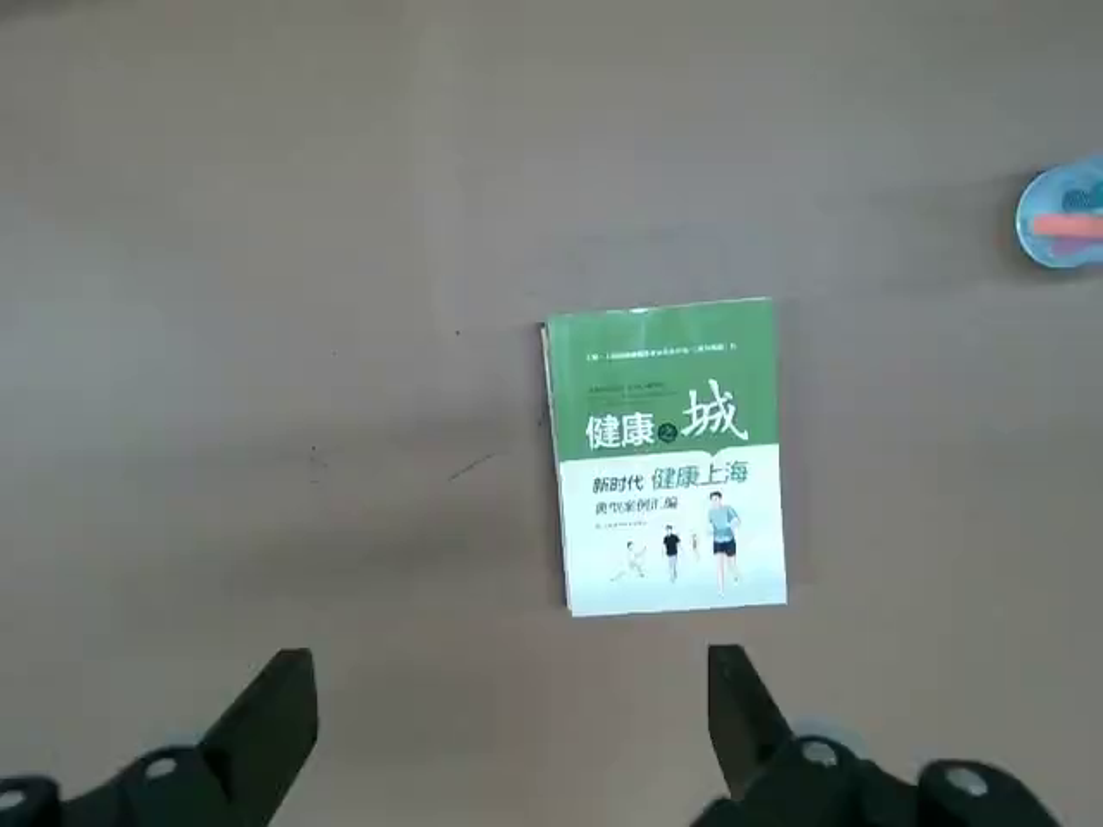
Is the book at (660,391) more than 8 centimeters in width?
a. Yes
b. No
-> a. Yes
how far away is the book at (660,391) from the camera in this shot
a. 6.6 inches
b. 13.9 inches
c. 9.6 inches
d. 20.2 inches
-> d. 20.2 inches
